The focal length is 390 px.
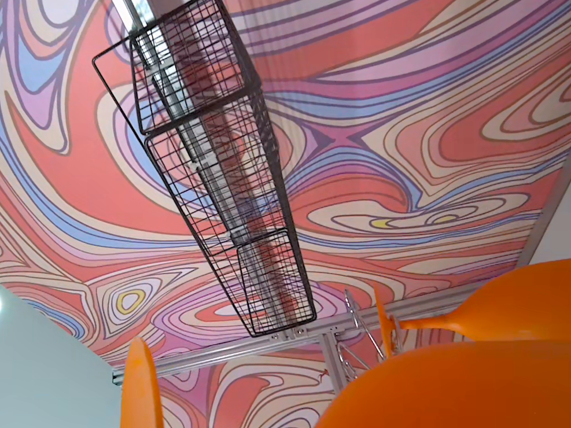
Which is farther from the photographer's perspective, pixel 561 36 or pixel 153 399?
pixel 561 36

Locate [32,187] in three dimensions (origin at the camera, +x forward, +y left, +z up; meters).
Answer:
(0.501, 0.372, 0.040)

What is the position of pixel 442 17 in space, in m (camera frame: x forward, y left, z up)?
(0.505, -0.151, 0.193)

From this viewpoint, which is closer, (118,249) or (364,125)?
(364,125)

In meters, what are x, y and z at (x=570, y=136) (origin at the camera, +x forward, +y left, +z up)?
(0.699, -0.363, 0.094)

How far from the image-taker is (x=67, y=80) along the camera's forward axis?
0.412 meters

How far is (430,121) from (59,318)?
0.777 metres

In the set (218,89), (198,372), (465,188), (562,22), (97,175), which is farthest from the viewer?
(198,372)

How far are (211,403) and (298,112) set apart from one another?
0.718 m

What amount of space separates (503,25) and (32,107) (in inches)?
21.20

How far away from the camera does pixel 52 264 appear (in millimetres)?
633

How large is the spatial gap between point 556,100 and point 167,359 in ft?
2.899

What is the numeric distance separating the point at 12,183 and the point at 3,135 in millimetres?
84

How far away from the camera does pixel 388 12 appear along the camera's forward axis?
0.483 m

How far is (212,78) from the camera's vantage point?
45.9 cm

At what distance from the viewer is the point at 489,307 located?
0.386 m

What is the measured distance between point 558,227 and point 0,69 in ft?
2.737

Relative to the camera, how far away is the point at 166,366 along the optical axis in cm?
99.3

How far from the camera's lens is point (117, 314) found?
0.808m

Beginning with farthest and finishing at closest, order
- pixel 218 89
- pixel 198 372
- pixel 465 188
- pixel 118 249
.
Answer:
pixel 198 372, pixel 465 188, pixel 118 249, pixel 218 89

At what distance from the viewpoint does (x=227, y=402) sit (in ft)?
3.073

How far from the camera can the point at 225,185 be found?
0.537 meters

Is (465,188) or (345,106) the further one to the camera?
(465,188)
